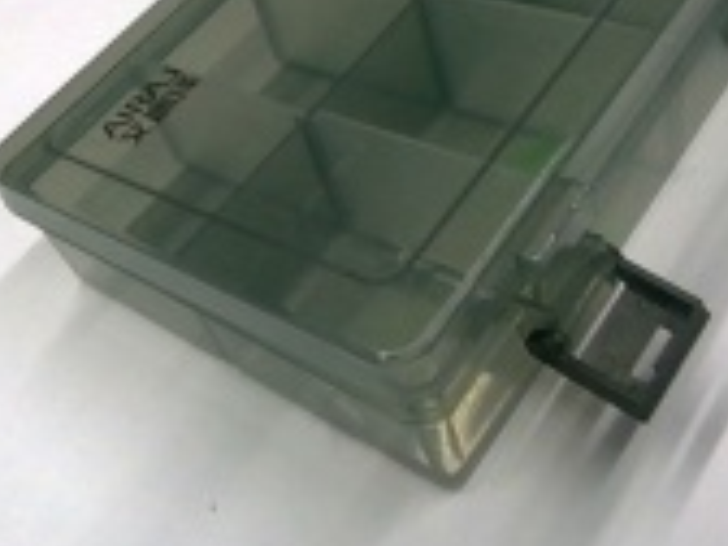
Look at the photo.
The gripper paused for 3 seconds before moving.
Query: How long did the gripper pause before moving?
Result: The gripper paused for 3 seconds.
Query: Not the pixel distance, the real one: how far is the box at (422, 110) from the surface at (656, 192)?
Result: 2.5 inches.
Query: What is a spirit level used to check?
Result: A spirit level is used to check whether a surface is perfectly horizontal or vertical.
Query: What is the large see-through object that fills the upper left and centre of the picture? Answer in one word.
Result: Box
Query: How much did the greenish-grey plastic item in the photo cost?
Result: The photo doesn't show what it cost, so I can't tell.
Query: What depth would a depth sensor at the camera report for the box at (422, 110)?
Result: 9.9 inches.
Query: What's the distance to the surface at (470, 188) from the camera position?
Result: 7.3 inches.
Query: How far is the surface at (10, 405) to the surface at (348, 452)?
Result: 3.6 inches.
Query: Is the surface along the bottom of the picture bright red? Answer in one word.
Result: No
